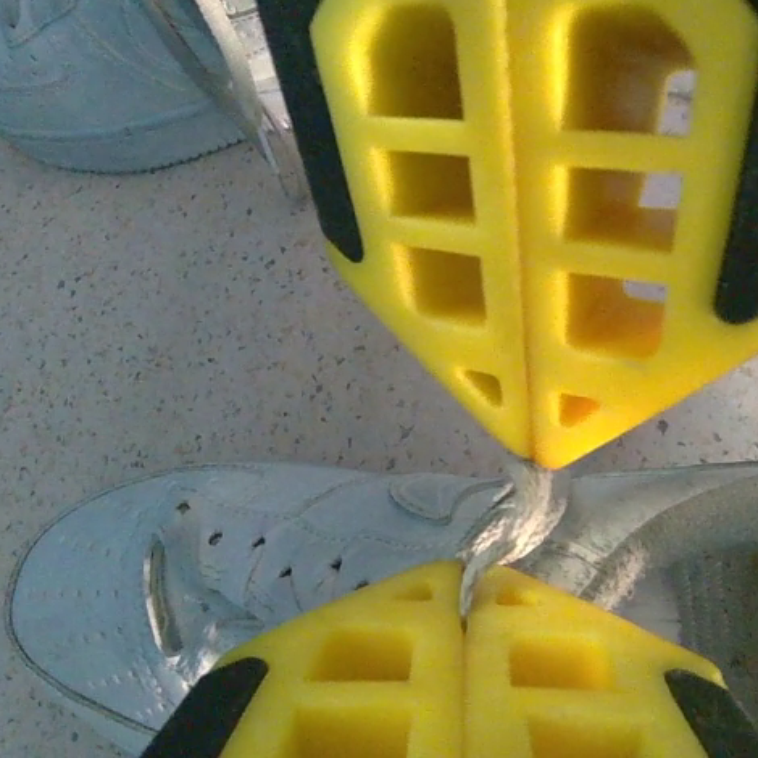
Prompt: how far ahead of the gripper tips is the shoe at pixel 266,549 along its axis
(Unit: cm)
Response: ~3.9 cm

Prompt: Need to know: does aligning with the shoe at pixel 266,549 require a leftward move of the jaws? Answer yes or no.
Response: Yes

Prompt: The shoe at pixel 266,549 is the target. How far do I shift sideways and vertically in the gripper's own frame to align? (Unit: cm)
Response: 4.5 cm to the left and 2.7 cm down

